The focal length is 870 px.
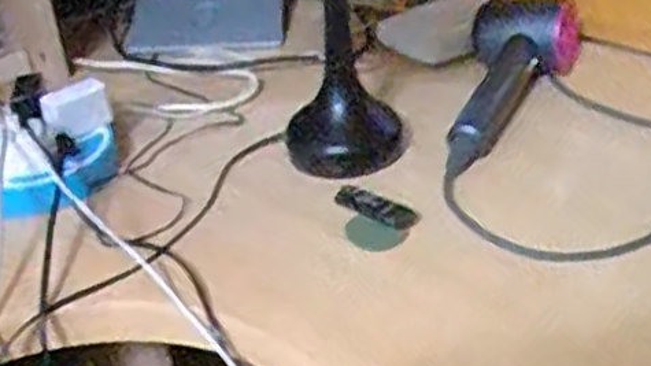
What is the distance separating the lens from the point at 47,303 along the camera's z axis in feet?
2.184

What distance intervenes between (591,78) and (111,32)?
601 millimetres

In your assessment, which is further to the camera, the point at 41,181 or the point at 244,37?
the point at 244,37

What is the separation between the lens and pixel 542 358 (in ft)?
2.167

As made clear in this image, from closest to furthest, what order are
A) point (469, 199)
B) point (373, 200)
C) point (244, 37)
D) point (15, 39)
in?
1. point (373, 200)
2. point (469, 199)
3. point (15, 39)
4. point (244, 37)

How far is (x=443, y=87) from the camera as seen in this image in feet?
3.064

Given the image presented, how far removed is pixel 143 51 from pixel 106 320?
529 mm

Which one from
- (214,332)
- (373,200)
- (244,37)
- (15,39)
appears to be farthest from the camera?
(244,37)

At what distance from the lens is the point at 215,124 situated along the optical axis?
0.901 m

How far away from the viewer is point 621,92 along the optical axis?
3.421 feet

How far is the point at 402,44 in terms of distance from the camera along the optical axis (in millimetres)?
1054

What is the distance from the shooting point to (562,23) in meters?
0.898

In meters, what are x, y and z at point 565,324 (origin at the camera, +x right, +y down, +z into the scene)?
(0.183, 0.108, 0.663)

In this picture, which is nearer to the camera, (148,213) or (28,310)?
(28,310)

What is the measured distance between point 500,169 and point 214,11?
0.480m

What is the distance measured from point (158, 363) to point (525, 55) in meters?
0.490

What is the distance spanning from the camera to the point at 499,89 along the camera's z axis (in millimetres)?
868

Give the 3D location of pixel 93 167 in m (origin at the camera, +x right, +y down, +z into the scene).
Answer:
(-0.215, -0.014, 0.814)

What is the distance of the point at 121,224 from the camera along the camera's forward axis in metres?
0.757

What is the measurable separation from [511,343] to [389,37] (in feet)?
1.593

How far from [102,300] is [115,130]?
24.4 cm

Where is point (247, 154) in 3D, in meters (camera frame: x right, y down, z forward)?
(-0.074, -0.027, 0.833)
